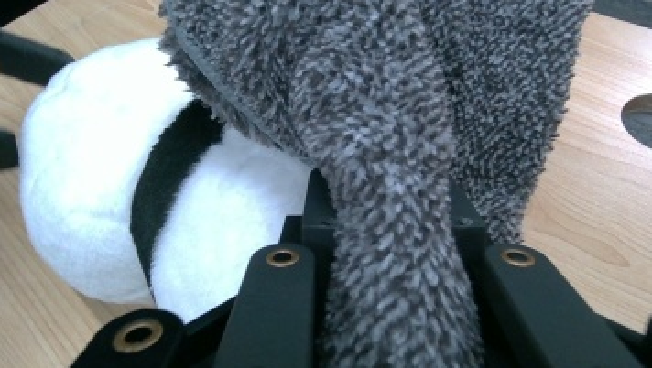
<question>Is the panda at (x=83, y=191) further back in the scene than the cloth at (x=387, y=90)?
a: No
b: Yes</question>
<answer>b</answer>
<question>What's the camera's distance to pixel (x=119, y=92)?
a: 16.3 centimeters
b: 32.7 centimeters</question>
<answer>a</answer>
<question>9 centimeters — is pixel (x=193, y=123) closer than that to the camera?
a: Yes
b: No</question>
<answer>b</answer>
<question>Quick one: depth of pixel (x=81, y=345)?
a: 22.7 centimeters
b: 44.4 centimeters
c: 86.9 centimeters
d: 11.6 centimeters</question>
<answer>a</answer>
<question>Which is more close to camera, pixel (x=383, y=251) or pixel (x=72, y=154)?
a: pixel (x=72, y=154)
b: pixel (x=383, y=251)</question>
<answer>b</answer>
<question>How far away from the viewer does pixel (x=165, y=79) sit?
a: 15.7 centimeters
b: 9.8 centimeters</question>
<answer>a</answer>
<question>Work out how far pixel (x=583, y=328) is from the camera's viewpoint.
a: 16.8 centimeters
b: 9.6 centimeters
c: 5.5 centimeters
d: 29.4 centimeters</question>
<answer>c</answer>
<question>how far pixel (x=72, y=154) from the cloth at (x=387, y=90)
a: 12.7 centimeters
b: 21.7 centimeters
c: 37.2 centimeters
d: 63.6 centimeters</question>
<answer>a</answer>
